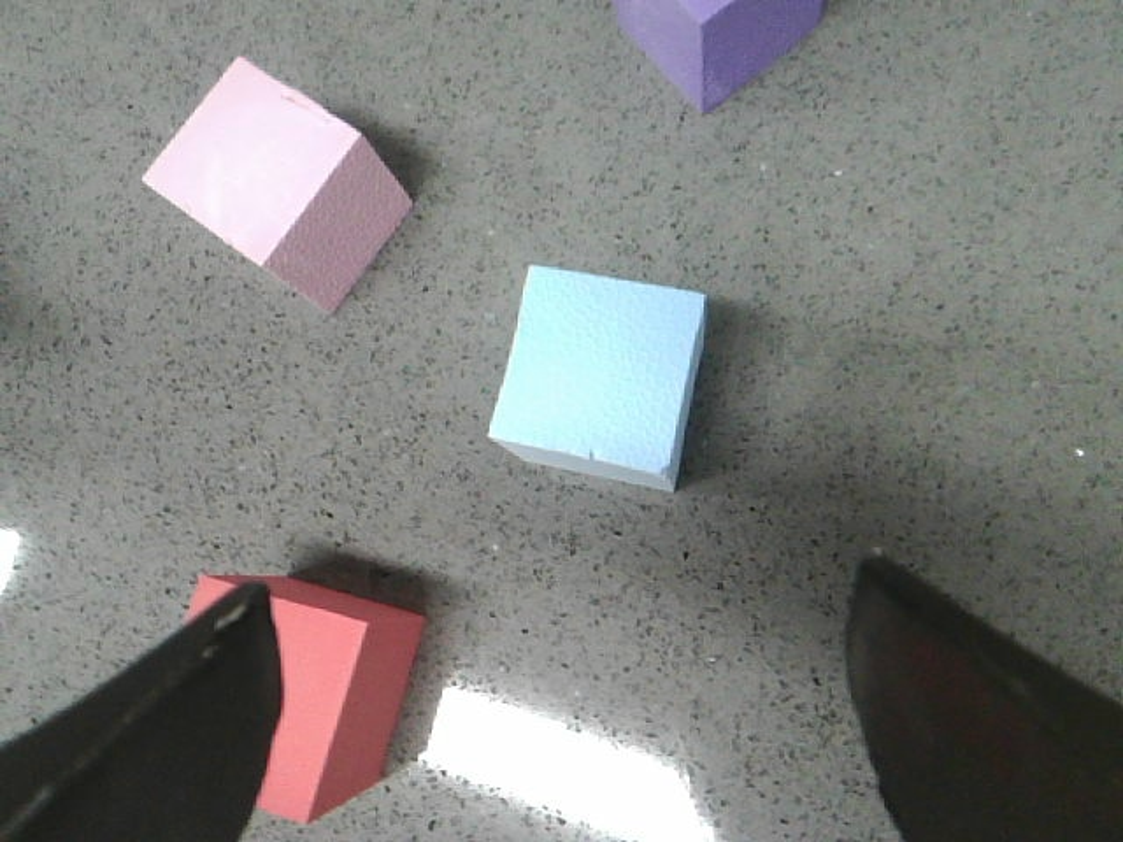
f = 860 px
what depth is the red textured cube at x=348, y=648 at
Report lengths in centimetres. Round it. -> That's 27 cm.
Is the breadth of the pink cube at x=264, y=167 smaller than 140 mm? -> yes
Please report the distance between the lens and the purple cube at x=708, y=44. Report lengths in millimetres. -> Maybe 310 mm.
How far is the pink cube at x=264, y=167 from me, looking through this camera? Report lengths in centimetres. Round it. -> It's 31 cm away.
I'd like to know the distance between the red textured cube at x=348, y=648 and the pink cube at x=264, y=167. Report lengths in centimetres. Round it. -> Roughly 17 cm in a straight line.
